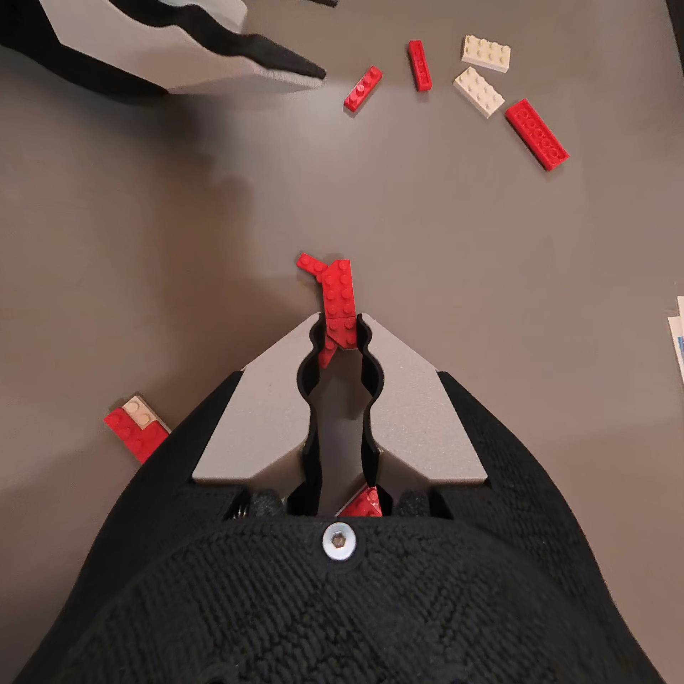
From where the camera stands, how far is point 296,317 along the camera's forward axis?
15.9 cm

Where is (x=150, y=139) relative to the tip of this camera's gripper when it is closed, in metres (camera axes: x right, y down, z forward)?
(-0.106, -0.099, 0.007)

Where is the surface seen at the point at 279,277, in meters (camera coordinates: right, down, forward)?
(-0.035, -0.036, 0.160)

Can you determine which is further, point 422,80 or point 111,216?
point 422,80

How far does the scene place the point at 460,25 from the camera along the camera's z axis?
0.194m

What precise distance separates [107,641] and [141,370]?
5.10 inches

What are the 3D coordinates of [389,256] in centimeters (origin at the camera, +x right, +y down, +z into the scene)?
(2.8, -5.1, 16.9)

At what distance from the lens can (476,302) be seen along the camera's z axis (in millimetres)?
172

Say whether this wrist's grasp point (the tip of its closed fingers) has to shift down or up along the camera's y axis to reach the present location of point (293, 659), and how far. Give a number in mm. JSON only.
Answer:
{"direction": "down", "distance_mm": 56}

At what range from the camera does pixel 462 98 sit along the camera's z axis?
0.188 metres

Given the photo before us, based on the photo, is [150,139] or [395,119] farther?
[395,119]

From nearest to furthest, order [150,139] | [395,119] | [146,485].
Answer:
[146,485] < [150,139] < [395,119]

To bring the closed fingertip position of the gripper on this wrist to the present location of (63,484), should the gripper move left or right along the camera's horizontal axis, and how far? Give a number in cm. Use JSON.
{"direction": "left", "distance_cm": 13.1}

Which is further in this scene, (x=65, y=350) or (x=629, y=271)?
(x=629, y=271)

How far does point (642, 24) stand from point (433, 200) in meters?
0.226

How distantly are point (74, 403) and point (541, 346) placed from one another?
25.5 cm

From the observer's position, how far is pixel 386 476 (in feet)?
0.234

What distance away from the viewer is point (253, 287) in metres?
0.158

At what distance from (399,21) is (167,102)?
0.518 ft

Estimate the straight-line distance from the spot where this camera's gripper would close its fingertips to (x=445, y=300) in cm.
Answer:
6.5

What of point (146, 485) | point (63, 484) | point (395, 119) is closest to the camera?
point (146, 485)

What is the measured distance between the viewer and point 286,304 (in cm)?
15.9

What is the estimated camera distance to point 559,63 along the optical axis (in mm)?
200

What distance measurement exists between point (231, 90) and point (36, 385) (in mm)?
162

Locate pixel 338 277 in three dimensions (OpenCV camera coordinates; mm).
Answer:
(-2, -35, 153)

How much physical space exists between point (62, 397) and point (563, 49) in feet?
1.243

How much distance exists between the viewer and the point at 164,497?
0.199ft
